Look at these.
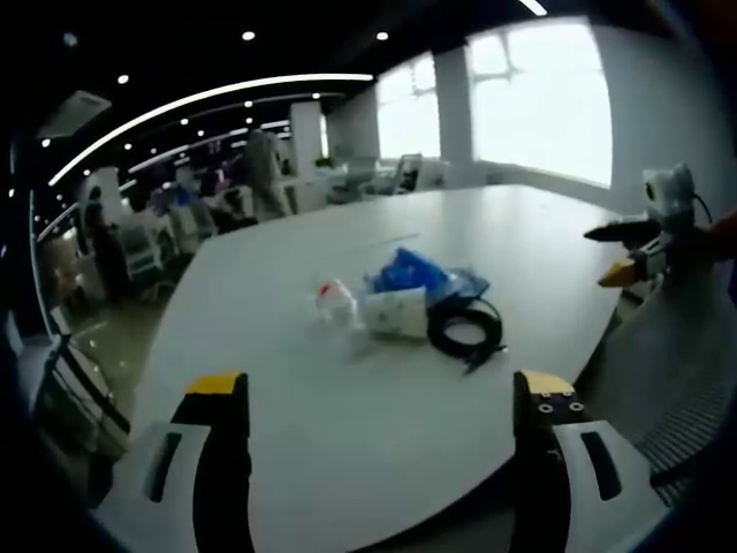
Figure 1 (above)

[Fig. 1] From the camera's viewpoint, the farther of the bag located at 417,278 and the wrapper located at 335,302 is the bag.
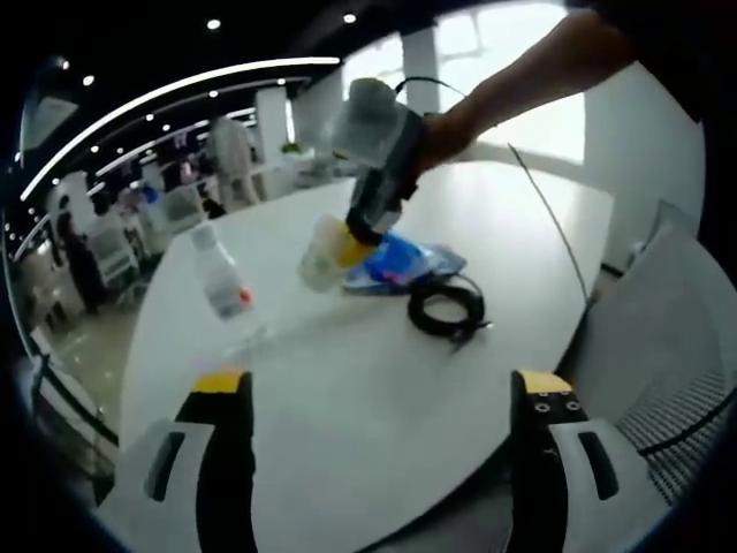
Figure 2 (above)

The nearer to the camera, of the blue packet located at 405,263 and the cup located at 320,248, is the cup.
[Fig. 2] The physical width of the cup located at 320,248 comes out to 5.9 centimetres.
